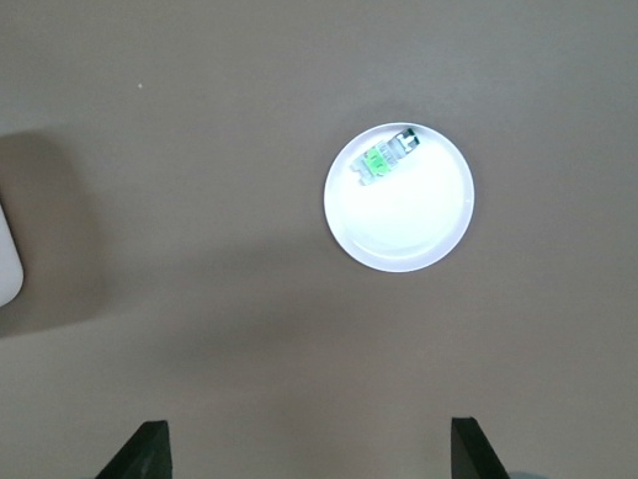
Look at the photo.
Estimate depth: the surface at (501, 456). Roughly is fine.
Answer:
0.65 meters.
How far back from the lens is the surface at (219, 17)? Roughly is fine.
Answer:
0.58 meters.
Which is the more faraway one, the surface at (330, 177) or the surface at (189, 442)?
Answer:
The surface at (189, 442).
Estimate how far from the lens the surface at (286, 113) is. Roughly is fine.
Answer:
0.60 meters.
